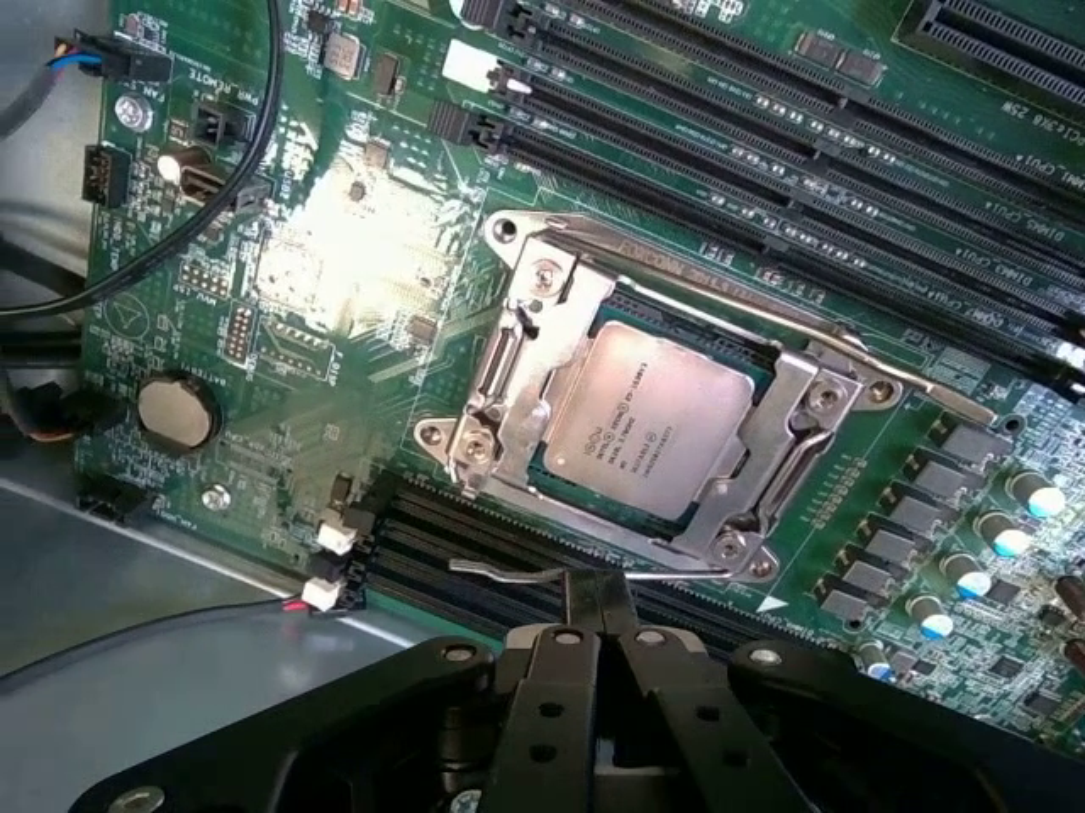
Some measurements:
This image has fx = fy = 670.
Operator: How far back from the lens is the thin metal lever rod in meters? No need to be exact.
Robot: about 0.18 m
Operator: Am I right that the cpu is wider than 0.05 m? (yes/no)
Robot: no
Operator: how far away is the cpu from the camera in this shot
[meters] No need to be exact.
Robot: about 0.16 m
